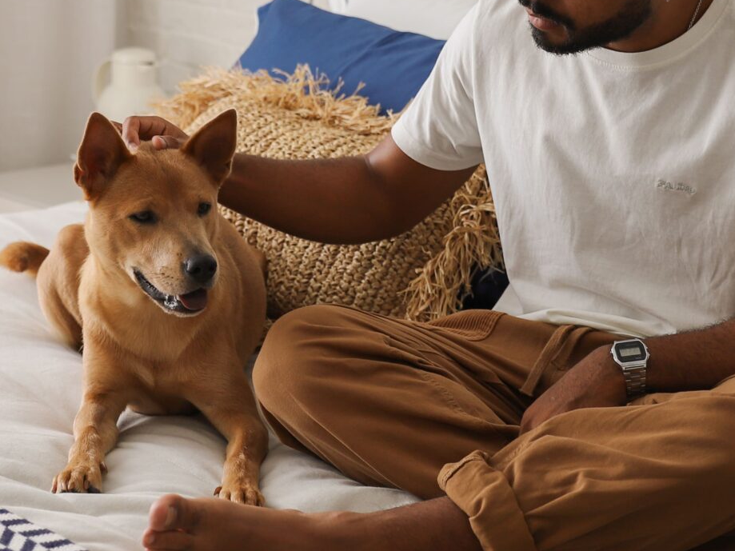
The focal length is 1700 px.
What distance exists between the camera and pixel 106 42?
3917 millimetres

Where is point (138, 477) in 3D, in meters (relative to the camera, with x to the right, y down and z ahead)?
(-0.23, 0.20, 1.74)

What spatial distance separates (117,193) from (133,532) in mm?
382

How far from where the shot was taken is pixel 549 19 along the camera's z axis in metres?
1.73

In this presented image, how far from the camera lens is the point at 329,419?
1.73 metres

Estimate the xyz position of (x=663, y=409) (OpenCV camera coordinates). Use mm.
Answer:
(267, 119, 1541)

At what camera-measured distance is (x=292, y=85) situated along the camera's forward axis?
240 centimetres

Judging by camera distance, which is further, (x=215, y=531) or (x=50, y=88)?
(x=50, y=88)

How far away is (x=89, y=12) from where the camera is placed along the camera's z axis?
3.89 meters

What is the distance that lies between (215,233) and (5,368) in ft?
1.09

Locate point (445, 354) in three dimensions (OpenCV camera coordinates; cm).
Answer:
(9, 8, 186)

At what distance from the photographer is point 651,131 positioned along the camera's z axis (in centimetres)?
179

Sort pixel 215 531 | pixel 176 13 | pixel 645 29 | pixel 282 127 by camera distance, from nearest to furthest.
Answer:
pixel 215 531, pixel 645 29, pixel 282 127, pixel 176 13

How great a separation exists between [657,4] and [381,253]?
539mm

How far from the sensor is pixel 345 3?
2.93m

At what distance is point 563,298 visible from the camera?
1.91 m

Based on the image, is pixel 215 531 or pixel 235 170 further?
pixel 235 170

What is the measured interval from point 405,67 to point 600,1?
0.76 metres

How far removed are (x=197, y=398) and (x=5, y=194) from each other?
172 cm

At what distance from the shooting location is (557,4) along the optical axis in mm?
1719

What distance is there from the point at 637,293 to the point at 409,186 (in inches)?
13.6

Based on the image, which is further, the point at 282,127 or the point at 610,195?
the point at 282,127

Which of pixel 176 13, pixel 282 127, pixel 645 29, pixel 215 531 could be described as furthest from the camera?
pixel 176 13
